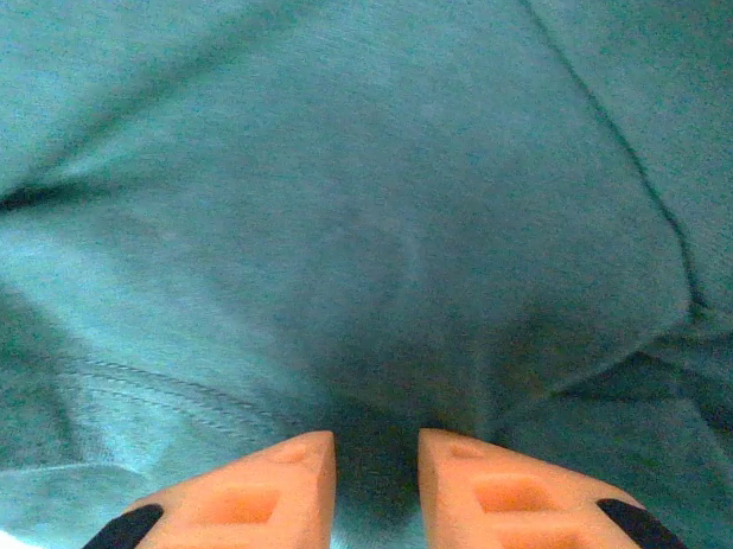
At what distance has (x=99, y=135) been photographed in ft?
0.305

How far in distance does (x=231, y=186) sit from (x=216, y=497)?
2.23 inches

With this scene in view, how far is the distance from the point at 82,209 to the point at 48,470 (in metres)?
0.063

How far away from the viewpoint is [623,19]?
0.246ft

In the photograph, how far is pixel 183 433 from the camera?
100mm

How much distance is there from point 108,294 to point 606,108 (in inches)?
4.06

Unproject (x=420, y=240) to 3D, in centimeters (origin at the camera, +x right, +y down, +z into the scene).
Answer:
(1.0, -0.6, 8.7)

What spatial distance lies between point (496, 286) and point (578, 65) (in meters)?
0.042

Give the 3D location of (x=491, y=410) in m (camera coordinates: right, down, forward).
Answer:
(0.026, 0.028, 0.095)

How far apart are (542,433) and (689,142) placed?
0.061 metres

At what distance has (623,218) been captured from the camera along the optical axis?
8.3 cm

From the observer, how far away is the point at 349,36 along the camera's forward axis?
8.3cm

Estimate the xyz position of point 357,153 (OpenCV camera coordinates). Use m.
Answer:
(-0.002, -0.023, 0.088)

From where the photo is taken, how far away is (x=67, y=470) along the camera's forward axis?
4.29 inches

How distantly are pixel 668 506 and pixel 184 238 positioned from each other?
11.3 centimetres

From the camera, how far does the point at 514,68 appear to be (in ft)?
0.269

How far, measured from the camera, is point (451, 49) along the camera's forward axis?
0.081m

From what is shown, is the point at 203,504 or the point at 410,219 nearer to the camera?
the point at 203,504

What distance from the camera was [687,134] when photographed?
0.076 metres

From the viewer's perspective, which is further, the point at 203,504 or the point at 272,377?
the point at 272,377
